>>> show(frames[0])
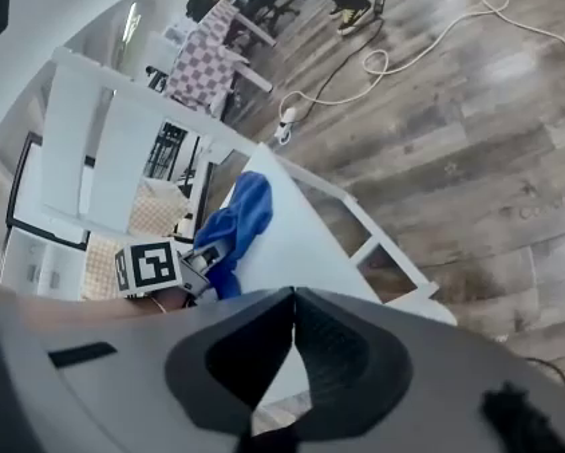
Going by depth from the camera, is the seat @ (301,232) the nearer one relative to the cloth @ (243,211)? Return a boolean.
True

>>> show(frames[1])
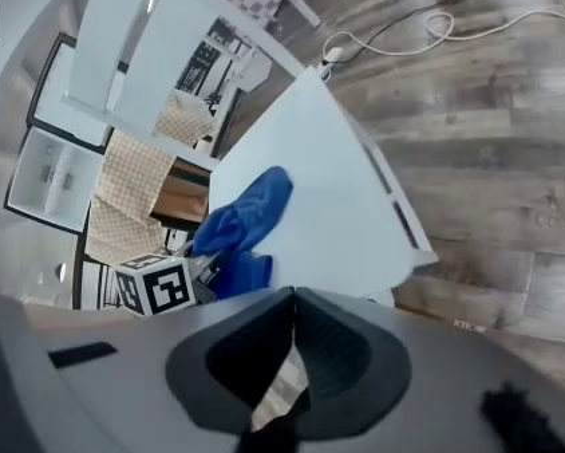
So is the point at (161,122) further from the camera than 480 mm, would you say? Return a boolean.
True

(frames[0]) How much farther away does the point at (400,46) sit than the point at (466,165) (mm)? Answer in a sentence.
The camera's distance to the point at (400,46) is greater than its distance to the point at (466,165) by 164 mm.

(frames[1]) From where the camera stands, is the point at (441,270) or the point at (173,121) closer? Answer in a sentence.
When the point at (441,270) and the point at (173,121) are compared by distance to the camera, the closer is the point at (441,270).

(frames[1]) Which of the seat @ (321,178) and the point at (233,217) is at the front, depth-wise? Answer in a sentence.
Out of the seat @ (321,178) and the point at (233,217), closest to the camera is the seat @ (321,178).

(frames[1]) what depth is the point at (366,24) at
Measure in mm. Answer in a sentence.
Measured from the camera, the point at (366,24) is 720 mm away.

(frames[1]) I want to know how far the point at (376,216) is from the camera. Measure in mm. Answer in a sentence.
The camera depth at the point at (376,216) is 195 mm.

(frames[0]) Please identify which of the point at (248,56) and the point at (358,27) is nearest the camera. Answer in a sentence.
Comparing how far the point at (248,56) and the point at (358,27) are from the camera, the nearer is the point at (358,27).

